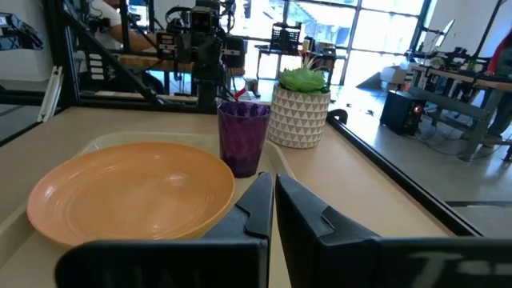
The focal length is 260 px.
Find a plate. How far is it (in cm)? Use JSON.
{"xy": [148, 190], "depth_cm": 40.0}
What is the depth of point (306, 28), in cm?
498.9
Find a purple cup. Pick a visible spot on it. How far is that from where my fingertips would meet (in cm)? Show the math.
Where the fingertips would meet: at (280, 188), depth ≈ 10.9 cm
Purple cup: at (241, 132), depth ≈ 41.8 cm
Ahead = object depth − fingertip depth = 41.8 − 10.9 = 30.9 cm
Right of the fingertips ≈ -3.3 cm
Down from the fingertips ≈ -3.8 cm
Straight-line distance = √(ahead² + right² + down²) = √(30.9² + (-3.3)² + (-3.8)²) = 31.3 cm
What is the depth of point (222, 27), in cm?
60.8
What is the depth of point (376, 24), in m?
4.955
